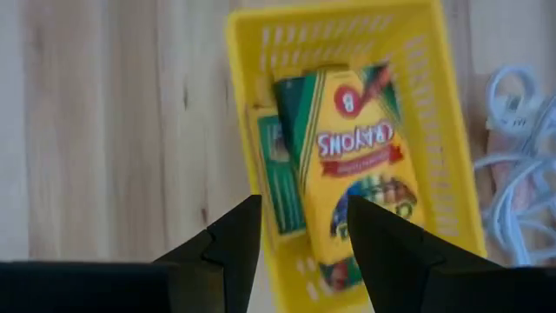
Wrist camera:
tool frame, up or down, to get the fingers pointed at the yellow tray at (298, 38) Go up.
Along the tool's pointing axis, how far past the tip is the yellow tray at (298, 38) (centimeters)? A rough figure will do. Something like 7 cm.
